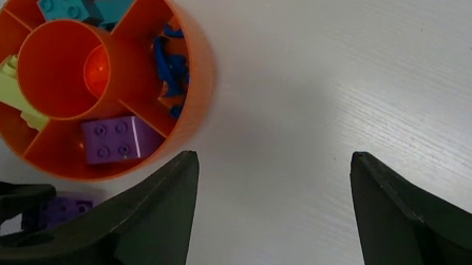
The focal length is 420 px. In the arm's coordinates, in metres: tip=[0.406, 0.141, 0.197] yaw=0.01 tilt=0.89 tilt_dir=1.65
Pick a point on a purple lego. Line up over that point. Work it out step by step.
Purple lego: at (115, 139)
Going straight down, the gripper lands at: (297, 132)
Offset right in the picture ≈ -0.132 m
Offset up in the picture ≈ -0.002 m
Picture right, in the arm's axes = (cos(yaw), sin(yaw)) = (cos(0.01), sin(0.01)) = (1.000, 0.010)
Picture up, in the arm's axes = (-sin(yaw), cos(yaw)) = (-0.010, 1.000)
Move = offset right × picture right + offset up × picture up = -0.132 × (1.000, 0.010) + (-0.002) × (-0.010, 1.000) = (-0.132, -0.003) m
Target = tip + move = (0.406, 0.141) + (-0.132, -0.003) = (0.274, 0.138) m
Length of the move = √((-0.132)² + (-0.003)²) = 0.132 m
Lined up to begin with (within 0.02 m)? 0.132 ≥ 0.02, so no
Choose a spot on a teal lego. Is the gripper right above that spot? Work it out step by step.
Teal lego: at (68, 2)
Going straight down, the gripper lands at: (297, 132)
Offset right in the picture ≈ -0.160 m
Offset up in the picture ≈ 0.098 m
Picture right, in the arm's axes = (cos(yaw), sin(yaw)) = (cos(0.01), sin(0.01)) = (1.000, 0.010)
Picture up, in the arm's axes = (-sin(yaw), cos(yaw)) = (-0.010, 1.000)
Move = offset right × picture right + offset up × picture up = -0.160 × (1.000, 0.010) + 0.098 × (-0.010, 1.000) = (-0.161, 0.096) m
Target = tip + move = (0.406, 0.141) + (-0.161, 0.096) = (0.245, 0.237) m
Length of the move = √((-0.161)² + 0.096²) = 0.187 m
Lined up (within 0.02 m)? 0.187 ≥ 0.02, so no
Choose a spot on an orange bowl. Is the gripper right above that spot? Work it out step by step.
Orange bowl: at (81, 73)
Going straight down, the gripper lands at: (297, 132)
Offset right in the picture ≈ -0.163 m
Offset up in the picture ≈ 0.049 m
Picture right, in the arm's axes = (cos(yaw), sin(yaw)) = (cos(0.01), sin(0.01)) = (1.000, 0.010)
Picture up, in the arm's axes = (-sin(yaw), cos(yaw)) = (-0.010, 1.000)
Move = offset right × picture right + offset up × picture up = -0.163 × (1.000, 0.010) + 0.049 × (-0.010, 1.000) = (-0.163, 0.047) m
Target = tip + move = (0.406, 0.141) + (-0.163, 0.047) = (0.243, 0.188) m
Length of the move = √((-0.163)² + 0.047²) = 0.170 m
Lined up (within 0.02 m)? 0.170 ≥ 0.02, so no
